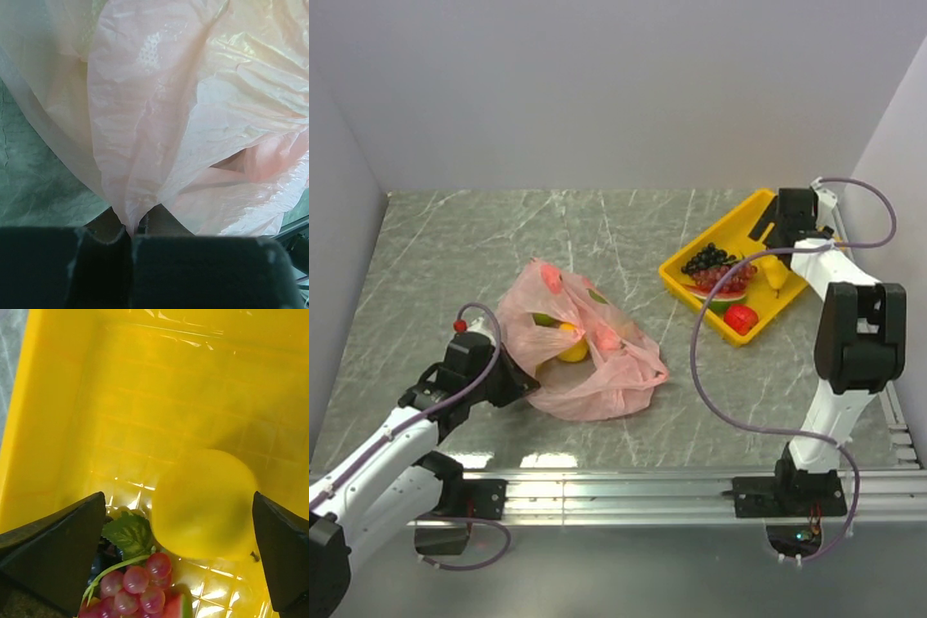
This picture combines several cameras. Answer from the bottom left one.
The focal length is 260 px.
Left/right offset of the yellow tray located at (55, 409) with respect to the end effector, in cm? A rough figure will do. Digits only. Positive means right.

-11

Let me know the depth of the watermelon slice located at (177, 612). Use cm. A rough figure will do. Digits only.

22

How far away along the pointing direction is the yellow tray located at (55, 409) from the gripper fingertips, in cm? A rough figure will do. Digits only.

10

